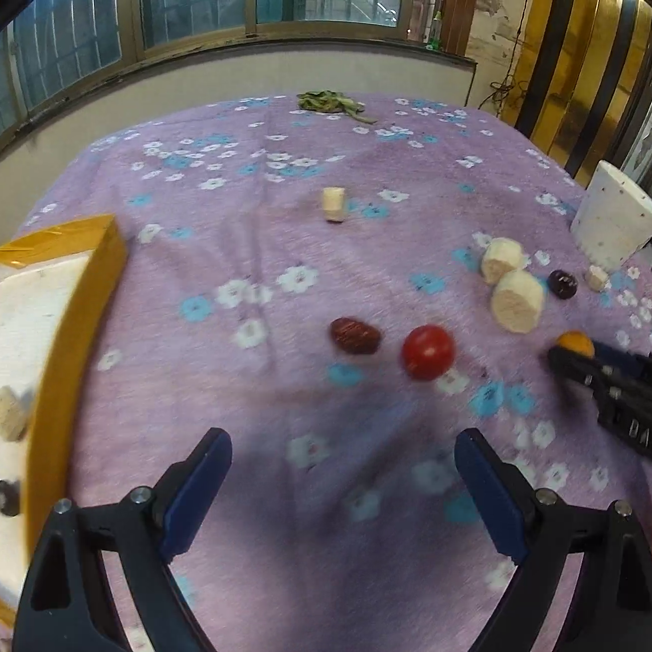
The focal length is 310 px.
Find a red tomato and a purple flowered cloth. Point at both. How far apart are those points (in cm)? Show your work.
Red tomato: at (429, 347), depth ≈ 15.5 cm
Purple flowered cloth: at (342, 533), depth ≈ 12.7 cm
Offset in the image plane ≈ 9.9 cm
Depth offset = 15.5 - 12.7 = 2.8 cm
Total distance = sqrt(offset in the image plane^2 + depth offset^2) = sqrt(9.9^2 + 2.8^2) = 10.3 cm
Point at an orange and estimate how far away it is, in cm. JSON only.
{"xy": [574, 340], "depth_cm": 16.0}
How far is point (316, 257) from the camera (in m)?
0.211
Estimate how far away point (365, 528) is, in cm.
12.9
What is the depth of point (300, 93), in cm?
42.9
